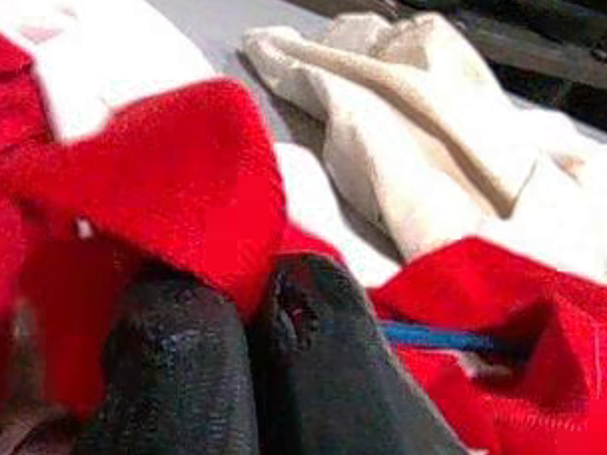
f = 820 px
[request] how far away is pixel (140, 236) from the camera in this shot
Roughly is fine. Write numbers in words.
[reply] Eight centimetres.
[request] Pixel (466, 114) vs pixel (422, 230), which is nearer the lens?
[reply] Pixel (422, 230).
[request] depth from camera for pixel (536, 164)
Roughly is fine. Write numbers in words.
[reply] Forty-eight centimetres.
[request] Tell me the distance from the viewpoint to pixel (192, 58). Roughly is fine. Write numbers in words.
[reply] Forty-two centimetres.
